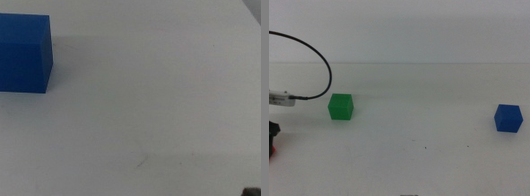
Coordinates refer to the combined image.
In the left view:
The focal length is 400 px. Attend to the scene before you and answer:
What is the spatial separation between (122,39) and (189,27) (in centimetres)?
8.2

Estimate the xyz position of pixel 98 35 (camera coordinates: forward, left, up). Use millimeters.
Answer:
(449, 36, 69)

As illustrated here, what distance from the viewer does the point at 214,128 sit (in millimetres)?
338

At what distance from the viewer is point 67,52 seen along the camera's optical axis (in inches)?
16.50

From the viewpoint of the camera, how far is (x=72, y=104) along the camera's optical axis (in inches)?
13.86

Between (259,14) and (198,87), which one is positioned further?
(259,14)

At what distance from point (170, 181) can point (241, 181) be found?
1.94 inches

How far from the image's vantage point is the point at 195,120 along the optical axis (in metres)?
0.344

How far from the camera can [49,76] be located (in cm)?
38.3

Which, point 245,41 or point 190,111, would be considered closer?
point 190,111

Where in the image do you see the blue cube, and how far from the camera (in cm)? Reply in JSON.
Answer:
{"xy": [15, 51], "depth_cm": 33.1}

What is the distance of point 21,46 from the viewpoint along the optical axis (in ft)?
1.075

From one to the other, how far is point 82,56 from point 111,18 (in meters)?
0.089

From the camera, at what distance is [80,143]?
31.4cm

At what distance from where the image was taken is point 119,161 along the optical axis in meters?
0.302

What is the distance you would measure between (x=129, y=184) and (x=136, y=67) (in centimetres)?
15.0

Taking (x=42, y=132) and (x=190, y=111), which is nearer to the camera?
(x=42, y=132)

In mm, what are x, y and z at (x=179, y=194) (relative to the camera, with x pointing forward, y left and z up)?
(281, -34, -66)
